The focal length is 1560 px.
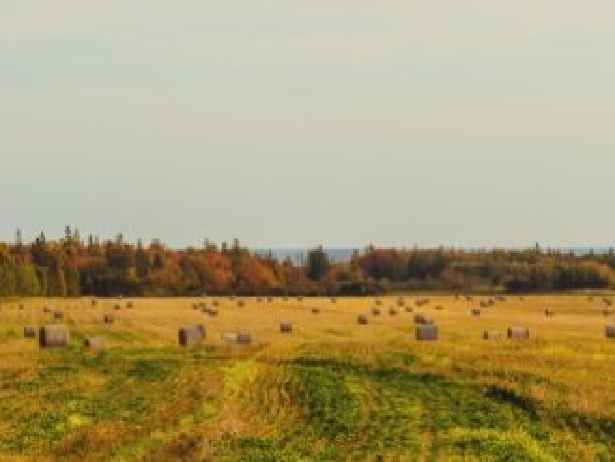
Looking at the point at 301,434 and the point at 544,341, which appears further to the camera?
the point at 544,341

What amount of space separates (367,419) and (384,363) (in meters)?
18.1

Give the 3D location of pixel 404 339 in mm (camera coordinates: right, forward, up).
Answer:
(4241, 68353, -4733)

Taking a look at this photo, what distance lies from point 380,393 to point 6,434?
10059 mm

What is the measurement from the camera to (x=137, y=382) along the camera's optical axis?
1618 inches

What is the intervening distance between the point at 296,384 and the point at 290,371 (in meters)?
5.84

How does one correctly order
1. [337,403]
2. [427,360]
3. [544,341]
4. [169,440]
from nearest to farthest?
[169,440], [337,403], [427,360], [544,341]

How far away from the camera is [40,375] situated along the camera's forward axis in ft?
147

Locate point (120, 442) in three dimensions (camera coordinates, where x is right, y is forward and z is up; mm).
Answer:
(-2996, 26201, -3436)

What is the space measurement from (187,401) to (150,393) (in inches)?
112

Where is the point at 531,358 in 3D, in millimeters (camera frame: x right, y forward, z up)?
(6739, 46812, -3847)

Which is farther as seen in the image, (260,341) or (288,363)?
(260,341)

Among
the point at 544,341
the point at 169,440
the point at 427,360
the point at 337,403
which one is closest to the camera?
the point at 169,440

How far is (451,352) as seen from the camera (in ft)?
170

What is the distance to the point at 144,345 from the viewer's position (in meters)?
68.8

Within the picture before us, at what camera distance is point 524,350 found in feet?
172

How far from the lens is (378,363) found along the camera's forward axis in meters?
46.6

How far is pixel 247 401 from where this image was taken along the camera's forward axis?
34166 mm

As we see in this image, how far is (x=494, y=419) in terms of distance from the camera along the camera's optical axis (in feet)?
92.1

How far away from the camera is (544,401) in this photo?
3070 centimetres

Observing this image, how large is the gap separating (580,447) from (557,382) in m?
12.3

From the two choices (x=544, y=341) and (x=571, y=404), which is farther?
(x=544, y=341)

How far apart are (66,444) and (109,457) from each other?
1944 mm
